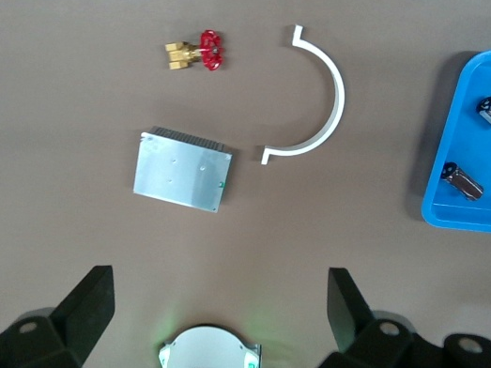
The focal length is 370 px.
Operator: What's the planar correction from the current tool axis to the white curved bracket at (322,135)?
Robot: The sideways and vertical offset from the gripper's axis to the white curved bracket at (322,135) is 0.122 m right and 0.051 m up.
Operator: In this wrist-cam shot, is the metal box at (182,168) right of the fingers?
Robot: No
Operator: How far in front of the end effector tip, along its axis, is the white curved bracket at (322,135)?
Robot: Depth-wise, along the approach, the white curved bracket at (322,135) lies in front of the fingers by 0.357 m.
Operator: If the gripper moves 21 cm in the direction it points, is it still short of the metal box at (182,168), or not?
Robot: Yes
